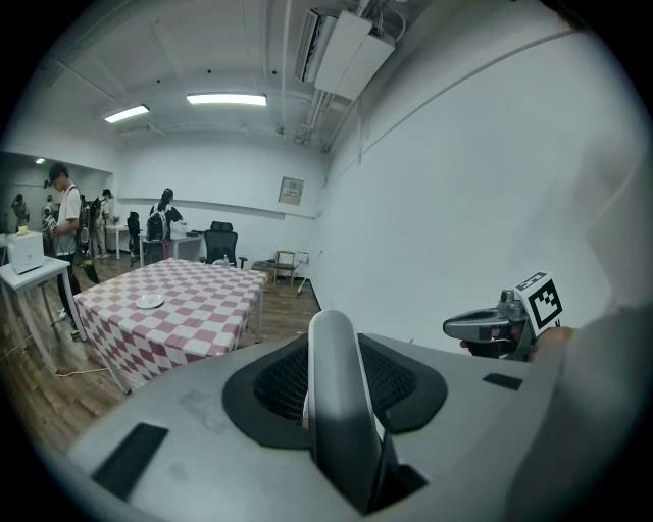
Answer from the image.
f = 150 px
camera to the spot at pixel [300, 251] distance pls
3.34 m.
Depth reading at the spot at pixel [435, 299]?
0.59 m.
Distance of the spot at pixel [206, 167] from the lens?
2.40 m.
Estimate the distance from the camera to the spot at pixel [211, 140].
2.27 m.
